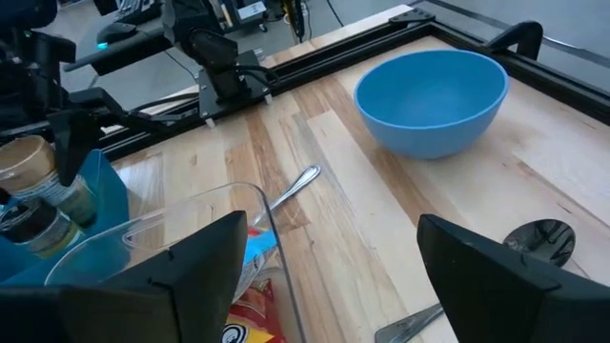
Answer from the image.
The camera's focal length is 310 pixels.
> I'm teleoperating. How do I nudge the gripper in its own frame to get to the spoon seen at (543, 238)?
16.9cm to the right, 7.2cm down, 10.4cm forward
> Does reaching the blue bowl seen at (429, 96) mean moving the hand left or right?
right
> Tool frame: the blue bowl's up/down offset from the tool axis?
1.0cm up
